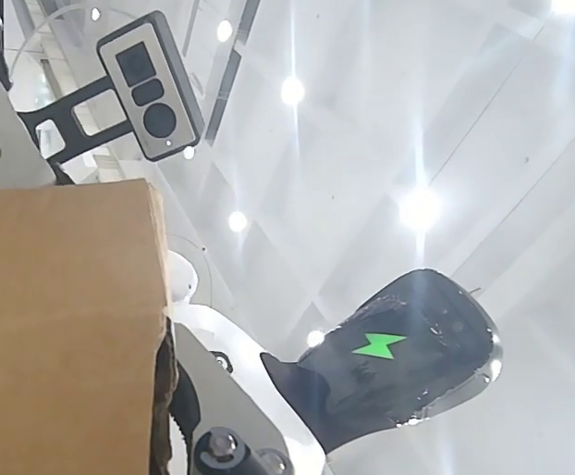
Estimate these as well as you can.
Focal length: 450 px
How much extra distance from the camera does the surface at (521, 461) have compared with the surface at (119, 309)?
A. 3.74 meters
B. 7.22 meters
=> A. 3.74 meters
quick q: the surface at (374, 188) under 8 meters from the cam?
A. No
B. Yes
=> B. Yes
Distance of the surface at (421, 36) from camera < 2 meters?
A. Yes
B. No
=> B. No
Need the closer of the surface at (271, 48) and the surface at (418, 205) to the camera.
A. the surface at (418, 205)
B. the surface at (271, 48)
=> A. the surface at (418, 205)
